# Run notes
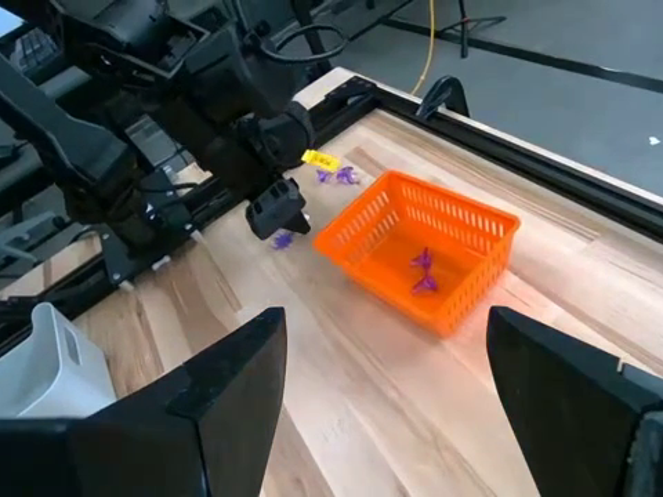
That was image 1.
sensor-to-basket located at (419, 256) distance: 0.429 meters
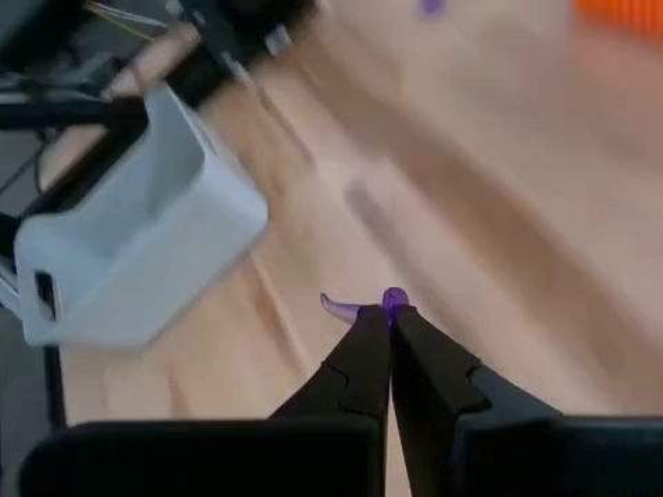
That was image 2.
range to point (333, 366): 0.073 meters
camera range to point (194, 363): 0.353 meters
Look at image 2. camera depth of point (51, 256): 0.425 meters
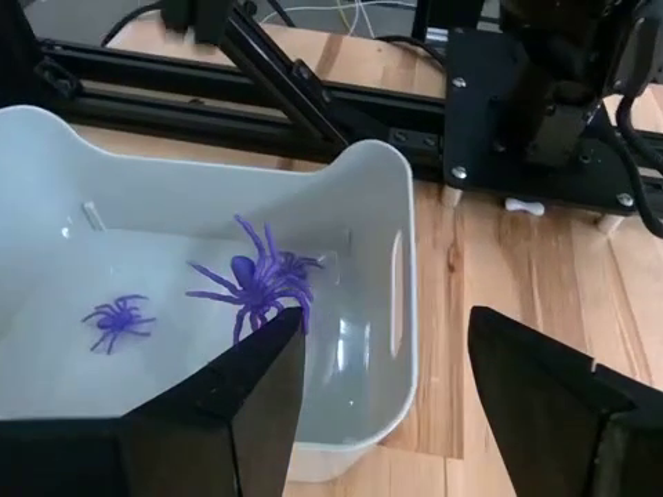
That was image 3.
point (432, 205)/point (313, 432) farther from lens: point (432, 205)
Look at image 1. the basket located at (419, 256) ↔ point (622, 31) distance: 2.172 meters
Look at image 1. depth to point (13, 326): 0.581 meters
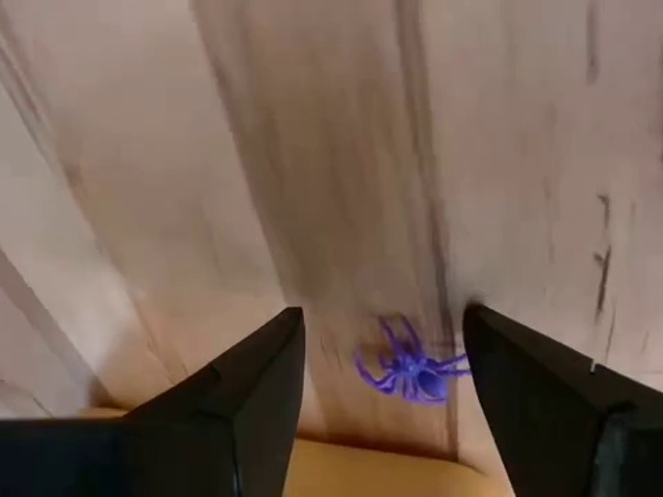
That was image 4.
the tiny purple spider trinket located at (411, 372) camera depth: 0.121 meters
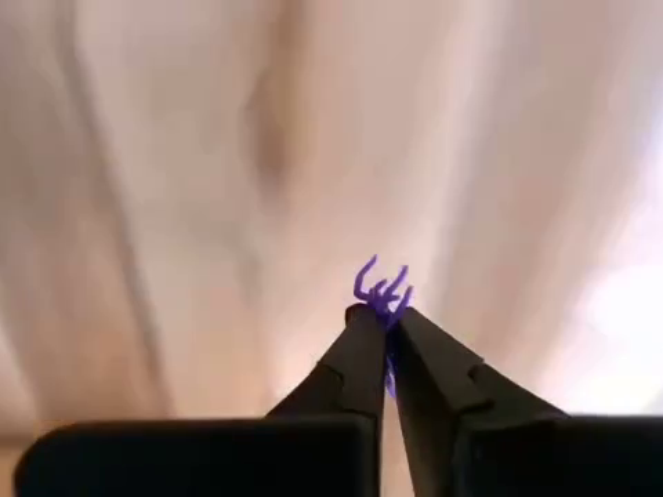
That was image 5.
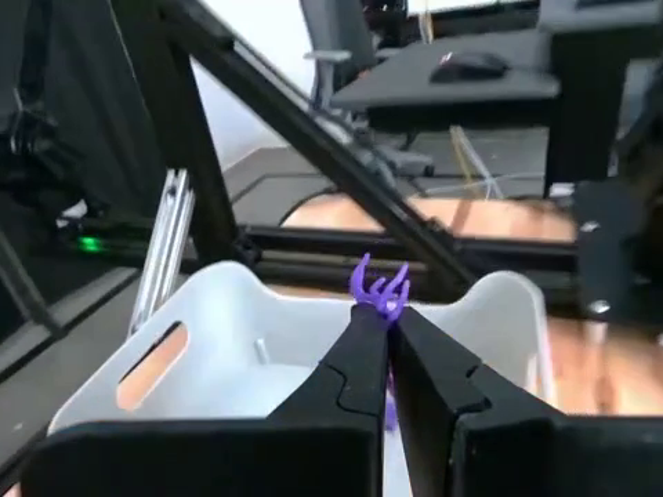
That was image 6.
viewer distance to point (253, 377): 0.297 meters
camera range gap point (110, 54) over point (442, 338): 1.978 meters
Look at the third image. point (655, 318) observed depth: 0.248 meters
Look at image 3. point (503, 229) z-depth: 0.285 meters
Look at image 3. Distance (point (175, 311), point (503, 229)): 0.204 meters
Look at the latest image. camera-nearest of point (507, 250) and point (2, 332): point (507, 250)
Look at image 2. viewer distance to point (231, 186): 0.327 meters
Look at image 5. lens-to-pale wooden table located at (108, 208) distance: 0.117 meters
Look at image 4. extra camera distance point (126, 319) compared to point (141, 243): 0.022 meters
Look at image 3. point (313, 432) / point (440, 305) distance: 0.097 meters
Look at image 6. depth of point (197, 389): 0.266 meters
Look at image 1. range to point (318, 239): 0.418 meters
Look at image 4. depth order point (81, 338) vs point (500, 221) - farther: point (81, 338)
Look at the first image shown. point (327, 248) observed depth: 0.423 meters
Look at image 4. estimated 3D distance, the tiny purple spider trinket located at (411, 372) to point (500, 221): 0.052 meters
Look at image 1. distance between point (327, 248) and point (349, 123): 0.279 meters
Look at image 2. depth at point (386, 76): 0.362 meters
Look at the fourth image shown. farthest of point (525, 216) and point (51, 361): point (51, 361)
